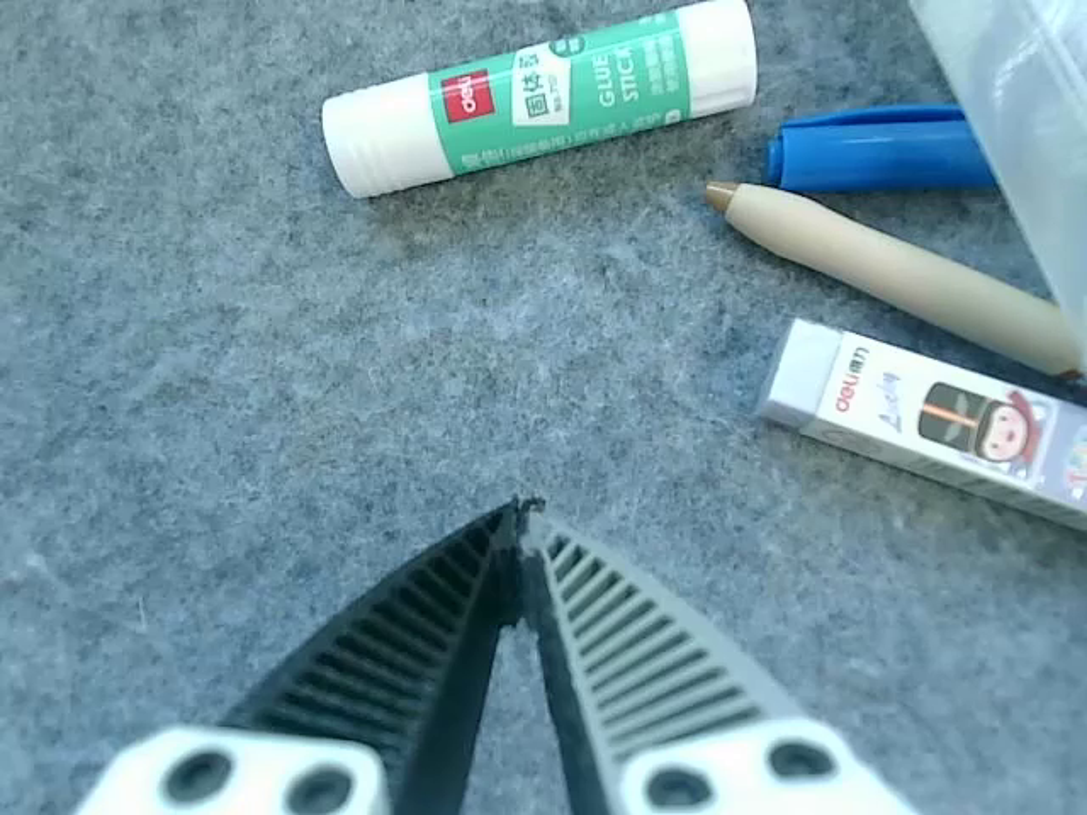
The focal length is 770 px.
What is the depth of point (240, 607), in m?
0.149
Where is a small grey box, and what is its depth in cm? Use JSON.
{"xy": [934, 423], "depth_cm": 13.2}
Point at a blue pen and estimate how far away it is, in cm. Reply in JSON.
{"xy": [882, 151], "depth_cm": 14.6}
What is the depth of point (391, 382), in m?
0.154
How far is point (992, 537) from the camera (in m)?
0.135
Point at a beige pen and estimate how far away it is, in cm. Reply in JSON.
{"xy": [901, 274], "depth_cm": 14.2}
